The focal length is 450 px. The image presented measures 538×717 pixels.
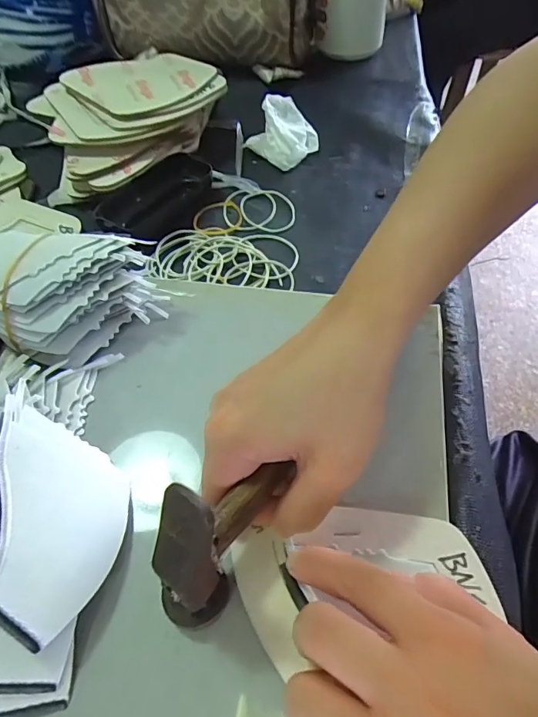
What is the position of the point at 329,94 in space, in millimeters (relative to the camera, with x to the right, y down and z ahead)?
(65, -285, 487)

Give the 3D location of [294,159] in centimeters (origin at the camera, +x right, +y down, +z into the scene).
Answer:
(2.5, -19.8, 44.6)

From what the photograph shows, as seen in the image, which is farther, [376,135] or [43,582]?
[376,135]

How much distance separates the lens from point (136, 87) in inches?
16.90

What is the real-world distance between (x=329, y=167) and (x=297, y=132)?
1.93 inches

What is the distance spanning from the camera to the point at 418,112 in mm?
485

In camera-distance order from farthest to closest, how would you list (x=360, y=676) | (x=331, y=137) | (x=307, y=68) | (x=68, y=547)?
(x=307, y=68), (x=331, y=137), (x=68, y=547), (x=360, y=676)

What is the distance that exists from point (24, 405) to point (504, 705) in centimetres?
23.9

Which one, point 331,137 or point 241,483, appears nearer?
point 241,483

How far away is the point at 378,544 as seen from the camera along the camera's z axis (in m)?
0.220

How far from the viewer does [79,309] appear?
270 millimetres

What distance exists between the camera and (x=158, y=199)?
1.370 ft

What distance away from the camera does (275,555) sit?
21.9 cm

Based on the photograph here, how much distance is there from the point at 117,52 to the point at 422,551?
62.5 cm

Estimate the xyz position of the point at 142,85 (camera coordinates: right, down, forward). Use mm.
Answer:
(-120, -259, 428)

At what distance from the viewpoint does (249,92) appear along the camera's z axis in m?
0.509

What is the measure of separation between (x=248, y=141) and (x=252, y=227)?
121 mm

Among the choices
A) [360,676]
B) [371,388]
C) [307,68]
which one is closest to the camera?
[360,676]

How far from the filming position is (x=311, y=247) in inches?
15.19

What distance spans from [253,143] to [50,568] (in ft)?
1.345

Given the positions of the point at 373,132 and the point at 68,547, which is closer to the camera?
the point at 68,547

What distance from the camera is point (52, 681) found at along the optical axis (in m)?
0.190

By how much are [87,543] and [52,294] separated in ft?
0.464
